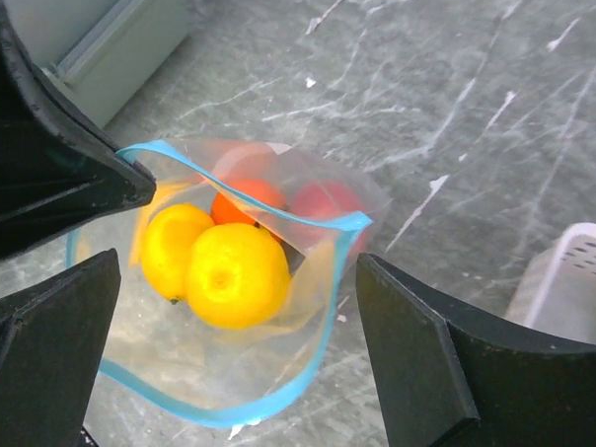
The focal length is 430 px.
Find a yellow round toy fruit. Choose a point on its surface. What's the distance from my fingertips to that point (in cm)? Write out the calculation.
Where the fingertips would meet: at (237, 262), depth ≈ 14.9 cm
Yellow round toy fruit: at (236, 273), depth ≈ 28.4 cm
Ahead = object depth − fingertip depth = 28.4 − 14.9 = 13.5 cm
Right of the fingertips ≈ -0.6 cm
Down from the fingertips ≈ 2.5 cm
Distance = √(ahead² + right² + down²) = √(13.5² + (-0.6)² + 2.5²) = 13.7 cm
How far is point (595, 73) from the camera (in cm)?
42.3
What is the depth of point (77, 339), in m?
0.114
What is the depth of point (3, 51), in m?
0.114
